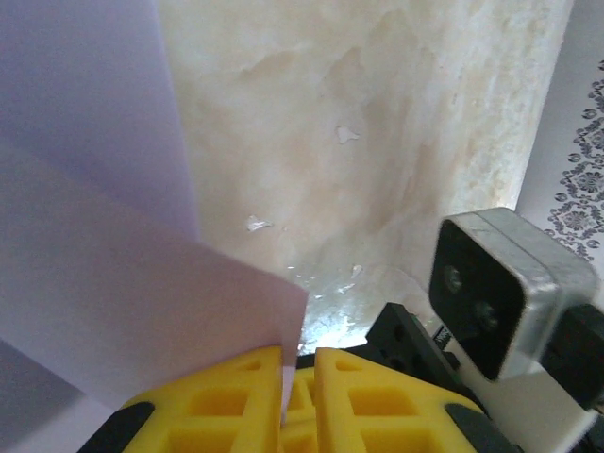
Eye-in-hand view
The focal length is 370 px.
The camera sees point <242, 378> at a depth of 7.3 centimeters.
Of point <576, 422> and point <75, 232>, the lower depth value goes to point <75, 232>.
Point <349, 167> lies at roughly 15.3 centimeters from the camera.
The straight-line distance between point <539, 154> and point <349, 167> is 51.5 centimeters.
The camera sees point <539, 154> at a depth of 53.6 centimeters.
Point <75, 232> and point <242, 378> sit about 4.6 centimeters from each other.
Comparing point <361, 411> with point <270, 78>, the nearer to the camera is point <361, 411>.
